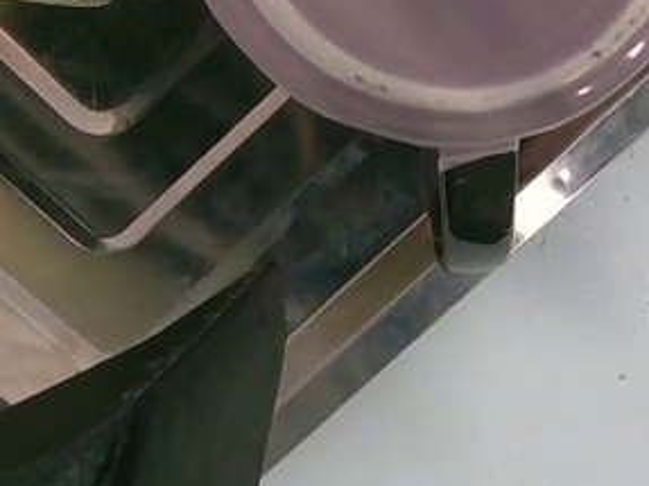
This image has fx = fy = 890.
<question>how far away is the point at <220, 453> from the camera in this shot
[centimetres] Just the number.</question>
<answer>11.8</answer>
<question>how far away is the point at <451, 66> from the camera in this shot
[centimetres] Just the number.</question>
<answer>12.8</answer>
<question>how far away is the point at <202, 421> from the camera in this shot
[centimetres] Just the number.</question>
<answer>11.1</answer>
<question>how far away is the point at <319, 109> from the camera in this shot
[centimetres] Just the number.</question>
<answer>13.4</answer>
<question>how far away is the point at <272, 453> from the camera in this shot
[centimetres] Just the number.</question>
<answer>23.7</answer>
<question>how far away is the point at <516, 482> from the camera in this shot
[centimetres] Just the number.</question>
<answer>24.7</answer>
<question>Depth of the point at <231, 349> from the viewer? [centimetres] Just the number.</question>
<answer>12.3</answer>
